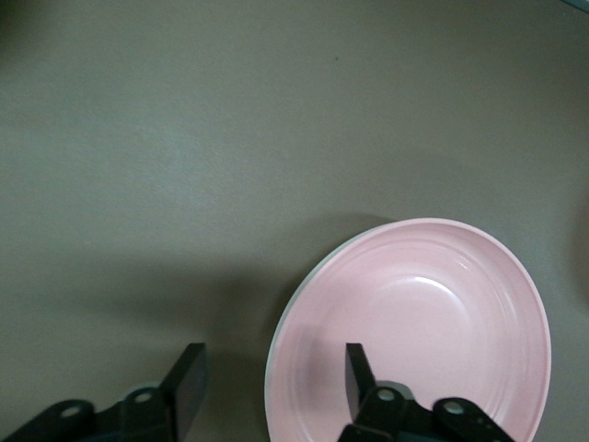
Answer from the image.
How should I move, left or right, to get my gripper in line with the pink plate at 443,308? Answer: That's right.
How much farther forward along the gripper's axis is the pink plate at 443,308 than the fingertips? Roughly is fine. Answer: Approx. 0.08 metres.
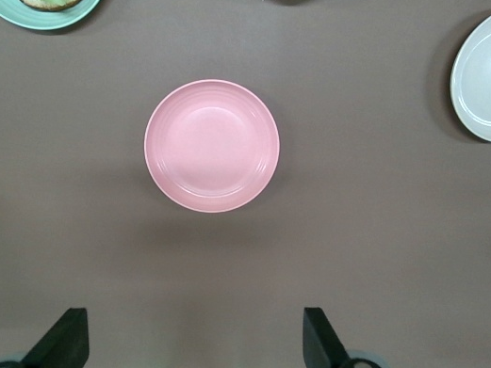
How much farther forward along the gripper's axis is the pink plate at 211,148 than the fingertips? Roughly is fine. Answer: Approx. 0.40 metres.
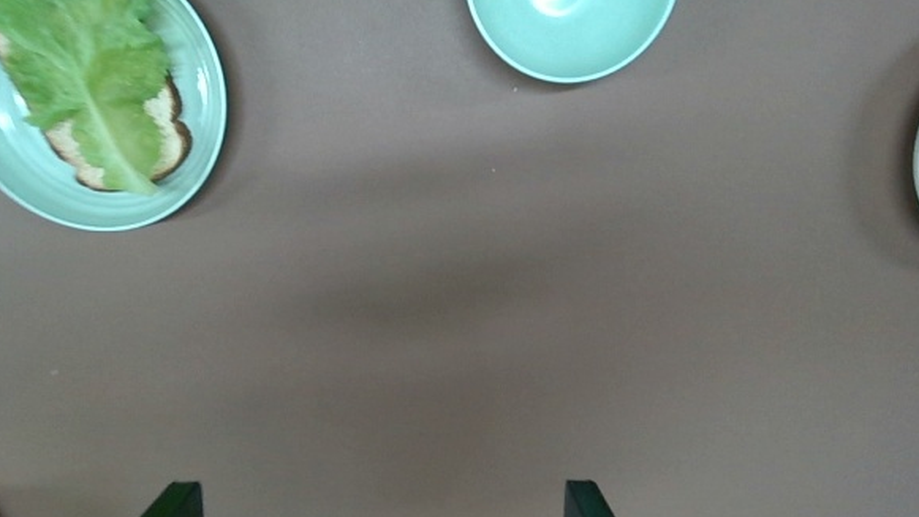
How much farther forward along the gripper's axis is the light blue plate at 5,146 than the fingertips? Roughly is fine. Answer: Approx. 0.30 metres.
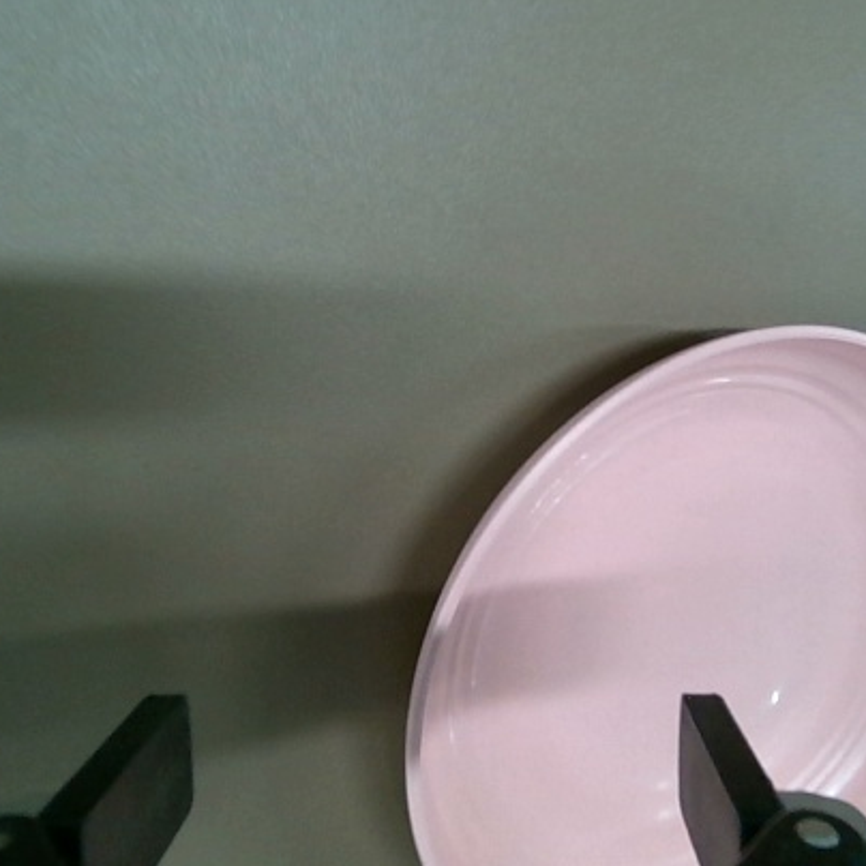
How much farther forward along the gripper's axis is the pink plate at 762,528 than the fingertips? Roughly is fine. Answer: Approx. 0.08 metres.
